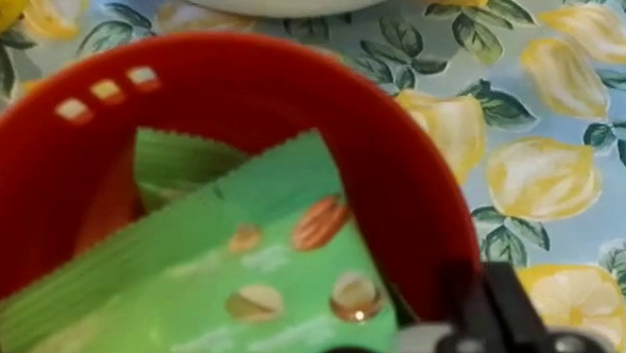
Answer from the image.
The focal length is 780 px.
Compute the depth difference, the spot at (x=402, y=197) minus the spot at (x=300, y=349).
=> About 0.035 m
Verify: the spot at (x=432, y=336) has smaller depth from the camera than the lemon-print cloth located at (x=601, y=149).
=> Yes
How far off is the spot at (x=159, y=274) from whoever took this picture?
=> About 0.156 m
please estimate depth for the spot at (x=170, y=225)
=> About 0.158 m
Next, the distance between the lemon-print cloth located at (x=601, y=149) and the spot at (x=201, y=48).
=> About 0.423 m
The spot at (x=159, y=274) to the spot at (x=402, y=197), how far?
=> About 0.058 m
